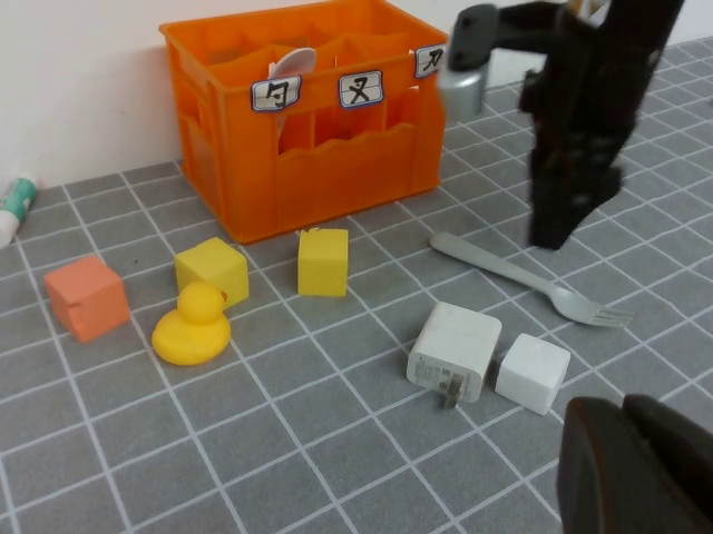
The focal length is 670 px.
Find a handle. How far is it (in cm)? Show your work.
Pixel: (447, 244)
Edge pixels: (432, 237), (554, 286)
Apparent size = sqrt((554 - 432)^2 + (286 - 237)^2) = 131 px
Physical size: about 10.4 cm
Distance = focal length * physical size / apparent size = 670 * 10.4 / 131 = 53.2 cm
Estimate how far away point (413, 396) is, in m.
0.418
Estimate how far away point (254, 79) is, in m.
0.532
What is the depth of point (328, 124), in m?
0.522
